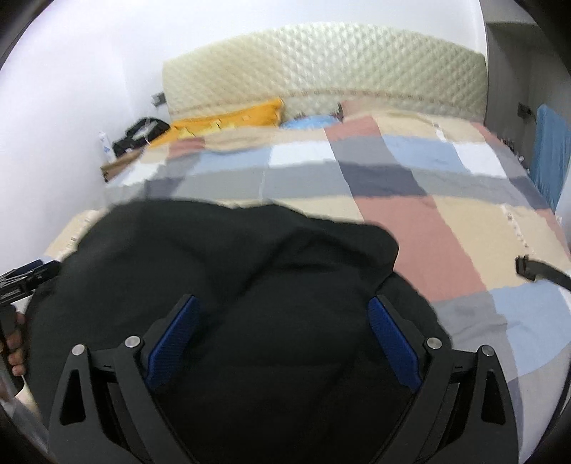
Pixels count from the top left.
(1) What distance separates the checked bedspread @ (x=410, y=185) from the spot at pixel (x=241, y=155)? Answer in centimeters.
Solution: 49.7
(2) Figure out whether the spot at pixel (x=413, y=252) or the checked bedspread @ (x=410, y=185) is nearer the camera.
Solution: spot at pixel (x=413, y=252)
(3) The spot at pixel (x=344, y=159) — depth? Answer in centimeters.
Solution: 55.0
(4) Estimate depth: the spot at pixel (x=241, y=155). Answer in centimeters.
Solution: 65.7
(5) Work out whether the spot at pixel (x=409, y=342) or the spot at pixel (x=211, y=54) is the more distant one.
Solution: spot at pixel (x=211, y=54)
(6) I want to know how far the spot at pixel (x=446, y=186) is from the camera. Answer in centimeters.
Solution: 42.0
